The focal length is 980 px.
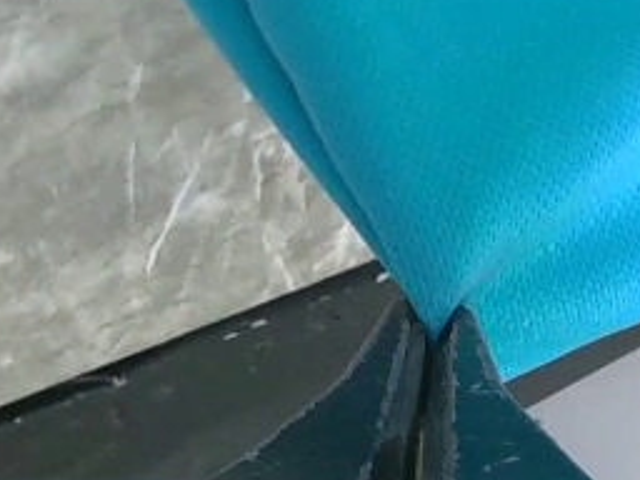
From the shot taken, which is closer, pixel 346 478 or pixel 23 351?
pixel 346 478

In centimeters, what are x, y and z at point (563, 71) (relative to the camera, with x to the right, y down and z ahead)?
(4.1, -2.8, 15.9)

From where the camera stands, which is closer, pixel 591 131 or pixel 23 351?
pixel 591 131

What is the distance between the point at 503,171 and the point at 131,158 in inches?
7.06

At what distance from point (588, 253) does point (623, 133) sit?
0.021m

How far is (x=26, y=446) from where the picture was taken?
342 millimetres

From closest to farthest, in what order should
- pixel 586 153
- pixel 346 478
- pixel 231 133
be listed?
1. pixel 346 478
2. pixel 586 153
3. pixel 231 133

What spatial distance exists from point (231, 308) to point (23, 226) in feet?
0.271

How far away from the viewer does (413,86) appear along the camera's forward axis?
0.155m

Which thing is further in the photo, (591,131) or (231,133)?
(231,133)

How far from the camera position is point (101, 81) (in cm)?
29.0

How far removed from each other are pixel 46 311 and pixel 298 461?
0.248 meters

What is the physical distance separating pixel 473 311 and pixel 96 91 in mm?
177

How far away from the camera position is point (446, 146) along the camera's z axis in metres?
0.151

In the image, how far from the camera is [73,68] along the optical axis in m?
0.284

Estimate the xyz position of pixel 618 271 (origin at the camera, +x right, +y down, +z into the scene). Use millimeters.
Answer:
(51, 5, 161)

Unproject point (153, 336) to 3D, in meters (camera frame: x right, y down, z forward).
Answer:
(-0.055, 0.032, 0.347)

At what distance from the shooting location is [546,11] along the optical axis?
0.165 metres

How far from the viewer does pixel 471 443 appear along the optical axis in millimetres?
91

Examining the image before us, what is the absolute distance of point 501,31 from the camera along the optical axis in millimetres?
162

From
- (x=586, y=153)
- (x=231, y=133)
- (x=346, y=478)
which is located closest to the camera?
(x=346, y=478)

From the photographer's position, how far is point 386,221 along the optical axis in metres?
0.145

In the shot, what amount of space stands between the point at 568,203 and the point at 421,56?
0.034 m
